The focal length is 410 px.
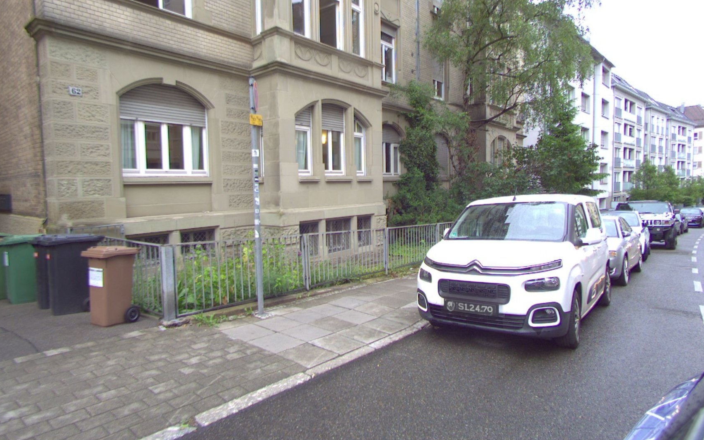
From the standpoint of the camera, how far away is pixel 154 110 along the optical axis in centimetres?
832

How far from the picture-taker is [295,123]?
392 inches

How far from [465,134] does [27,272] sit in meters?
13.3

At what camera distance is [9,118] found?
8.64 metres

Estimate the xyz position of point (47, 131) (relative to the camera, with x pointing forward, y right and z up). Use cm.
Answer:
(687, -532, 149)

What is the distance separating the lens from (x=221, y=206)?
9.45 m

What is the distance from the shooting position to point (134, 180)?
7927mm

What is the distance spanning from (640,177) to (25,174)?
178 feet

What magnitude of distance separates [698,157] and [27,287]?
98.5 m

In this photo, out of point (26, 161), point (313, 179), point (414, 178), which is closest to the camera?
point (26, 161)

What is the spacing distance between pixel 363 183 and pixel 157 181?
5734mm

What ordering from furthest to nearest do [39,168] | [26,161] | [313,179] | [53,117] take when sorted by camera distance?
[313,179], [26,161], [39,168], [53,117]

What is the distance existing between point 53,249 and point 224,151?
468 centimetres

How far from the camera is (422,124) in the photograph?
1648 centimetres

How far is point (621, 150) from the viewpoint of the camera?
5030cm

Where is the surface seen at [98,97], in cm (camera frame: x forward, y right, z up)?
(726, -466, 217)

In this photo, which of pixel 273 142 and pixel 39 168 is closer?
pixel 39 168

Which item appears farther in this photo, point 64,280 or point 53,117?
point 53,117

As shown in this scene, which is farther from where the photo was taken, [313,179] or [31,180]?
[313,179]

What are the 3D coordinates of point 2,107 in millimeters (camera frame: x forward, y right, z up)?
(8956, -8021, 2475)

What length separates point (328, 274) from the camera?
8.27 meters

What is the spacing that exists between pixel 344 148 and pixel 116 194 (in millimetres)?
6084

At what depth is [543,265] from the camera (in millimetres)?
4620
